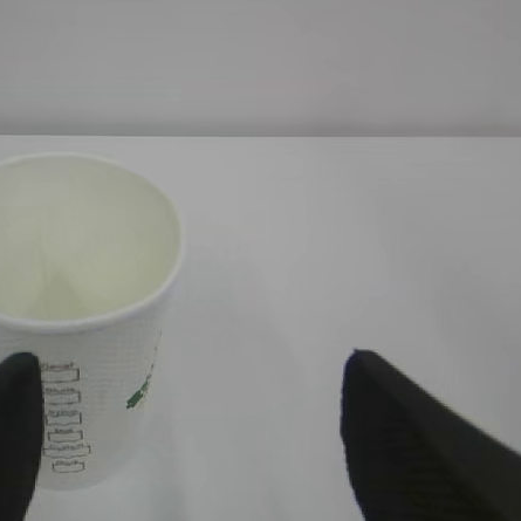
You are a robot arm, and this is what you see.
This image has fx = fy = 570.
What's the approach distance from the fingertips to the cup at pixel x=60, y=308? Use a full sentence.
The forward offset of the cup at pixel x=60, y=308 from the gripper's fingertips along the tool axis is 0.131m.
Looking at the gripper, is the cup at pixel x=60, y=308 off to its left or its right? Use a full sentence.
Relative to the gripper, the cup at pixel x=60, y=308 is on the left.
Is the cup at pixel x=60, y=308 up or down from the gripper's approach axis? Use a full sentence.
In gripper coordinates, the vertical direction toward the cup at pixel x=60, y=308 is down.
